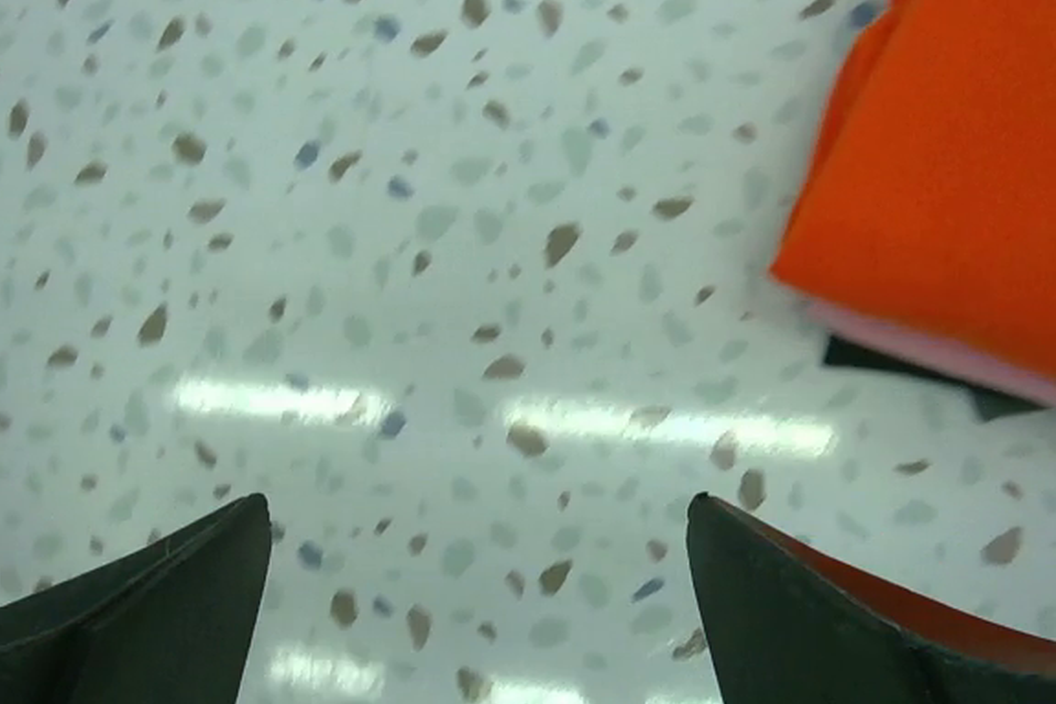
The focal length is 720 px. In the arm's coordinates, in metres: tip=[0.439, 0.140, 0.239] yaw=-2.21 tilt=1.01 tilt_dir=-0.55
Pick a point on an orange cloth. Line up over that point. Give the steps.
Orange cloth: at (923, 217)
Where the gripper would land: (545, 520)
Offset right in the picture: about 0.155 m
Offset up in the picture: about 0.117 m
Picture right, in the arm's axes = (cos(yaw), sin(yaw)) = (cos(-2.21), sin(-2.21)) = (-0.597, -0.803)
Picture up, in the arm's axes = (-sin(yaw), cos(yaw)) = (0.803, -0.597)
Move = offset right * picture right + offset up * picture up = 0.155 * (-0.597, -0.803) + 0.117 * (0.803, -0.597) = (0.001, -0.194) m
Goal = tip + move = (0.439, 0.140) + (0.001, -0.194) = (0.440, -0.054) m
Distance to move = sqrt(0.001^2 + (-0.194)^2) = 0.194 m
Already lined up (within 0.02 m)? 0.194 >= 0.02, so no
